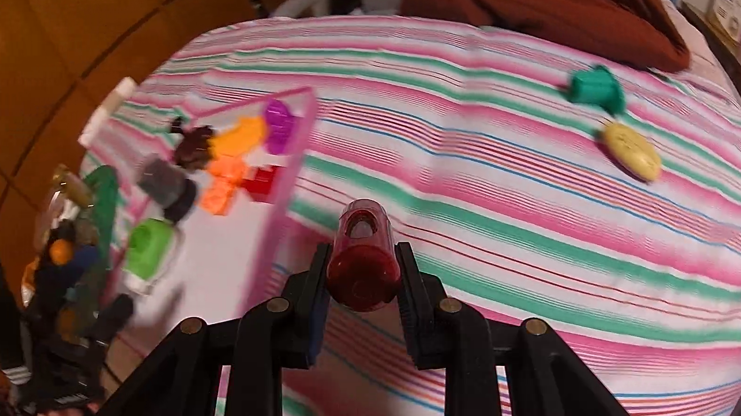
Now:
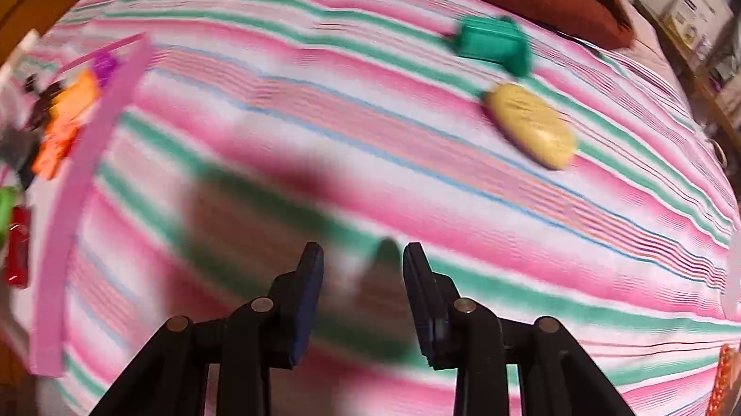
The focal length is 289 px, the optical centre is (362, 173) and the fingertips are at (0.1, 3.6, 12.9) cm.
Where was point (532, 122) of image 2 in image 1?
[632, 149]
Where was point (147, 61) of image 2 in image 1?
[315, 111]
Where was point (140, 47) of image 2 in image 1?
[311, 99]
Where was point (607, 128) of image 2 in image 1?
[680, 144]
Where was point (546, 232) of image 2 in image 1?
[649, 227]
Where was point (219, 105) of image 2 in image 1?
[409, 152]
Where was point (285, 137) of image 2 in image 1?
[478, 176]
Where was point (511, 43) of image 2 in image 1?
[610, 90]
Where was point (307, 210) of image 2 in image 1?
[508, 228]
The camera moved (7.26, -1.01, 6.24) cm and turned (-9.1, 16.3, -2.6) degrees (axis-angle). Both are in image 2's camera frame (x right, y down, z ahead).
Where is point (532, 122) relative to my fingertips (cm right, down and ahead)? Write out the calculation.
Match in image 1: (632, 149)
Lens distortion: too large to triangulate
Estimated depth ~ 16.3 cm
Right of the camera ~ 11.1 cm
Down from the camera ~ -3.3 cm
From the fingertips = (right, down, depth) - fingertips = (11.1, -3.3, 16.3) - (0.1, 3.6, 12.9) = (11.0, -6.9, 3.4) cm
Between the fingers? no
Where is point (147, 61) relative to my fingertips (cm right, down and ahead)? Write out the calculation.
Match in image 1: (315, 111)
Lens distortion: too large to triangulate
Estimated depth ~ 20.0 cm
Right of the camera ~ -20.2 cm
Down from the camera ~ -10.5 cm
From the fingertips = (right, down, depth) - fingertips = (-20.2, -10.5, 20.0) - (0.1, 3.6, 12.9) = (-20.3, -14.1, 7.1) cm
Between the fingers? no
